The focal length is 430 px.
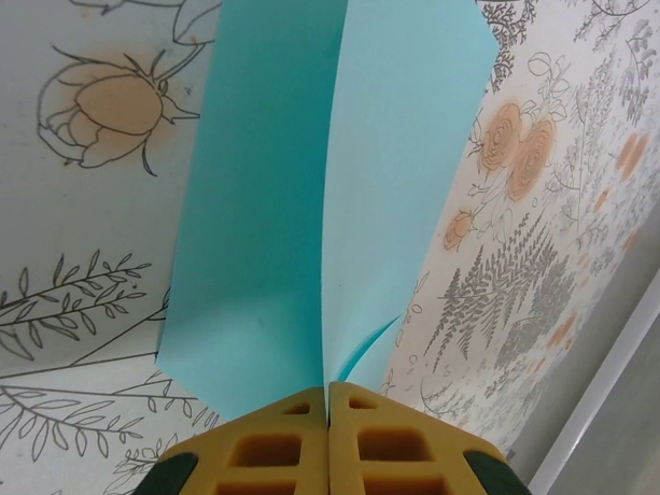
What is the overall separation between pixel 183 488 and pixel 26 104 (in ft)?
0.191

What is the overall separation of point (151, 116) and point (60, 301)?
0.037 meters

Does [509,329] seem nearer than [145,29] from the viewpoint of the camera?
No

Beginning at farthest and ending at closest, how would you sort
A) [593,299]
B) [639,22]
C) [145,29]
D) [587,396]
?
1. [587,396]
2. [593,299]
3. [639,22]
4. [145,29]

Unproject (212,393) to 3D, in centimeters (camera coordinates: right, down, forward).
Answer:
(-3.2, 4.0, 11.5)

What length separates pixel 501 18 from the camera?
0.132 metres

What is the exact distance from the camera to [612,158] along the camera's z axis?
298mm

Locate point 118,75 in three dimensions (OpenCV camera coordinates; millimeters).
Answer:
(-34, -27, 66)

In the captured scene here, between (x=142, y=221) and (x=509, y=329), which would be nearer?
(x=142, y=221)

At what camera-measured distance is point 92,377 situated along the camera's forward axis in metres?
0.087

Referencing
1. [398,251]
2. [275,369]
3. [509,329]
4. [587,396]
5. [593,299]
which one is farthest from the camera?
[587,396]

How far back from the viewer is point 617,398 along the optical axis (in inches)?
24.55

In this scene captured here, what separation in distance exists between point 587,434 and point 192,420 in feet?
2.368

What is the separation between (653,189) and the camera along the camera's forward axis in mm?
479

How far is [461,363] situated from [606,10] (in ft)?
0.642

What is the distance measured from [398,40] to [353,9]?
0.70 inches

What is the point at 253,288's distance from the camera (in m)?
0.104

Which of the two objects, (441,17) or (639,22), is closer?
(441,17)

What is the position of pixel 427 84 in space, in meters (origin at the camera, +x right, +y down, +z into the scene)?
(0.027, -0.046, 0.119)

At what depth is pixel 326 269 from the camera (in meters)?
0.120

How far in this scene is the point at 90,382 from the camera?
0.087 m

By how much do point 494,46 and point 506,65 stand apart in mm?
13

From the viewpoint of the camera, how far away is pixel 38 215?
67 millimetres
